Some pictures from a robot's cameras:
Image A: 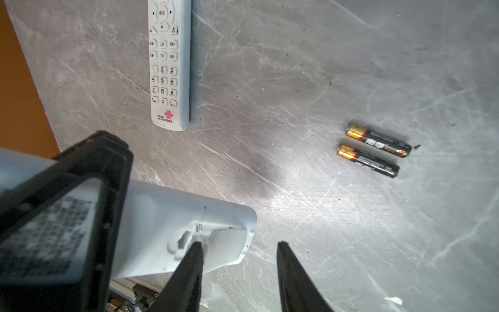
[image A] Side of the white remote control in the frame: left.
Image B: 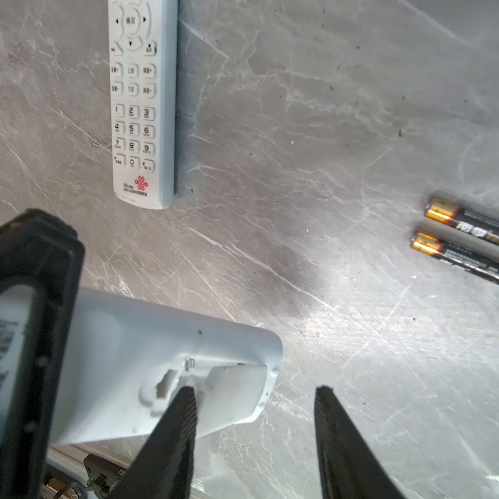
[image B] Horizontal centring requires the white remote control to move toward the right.
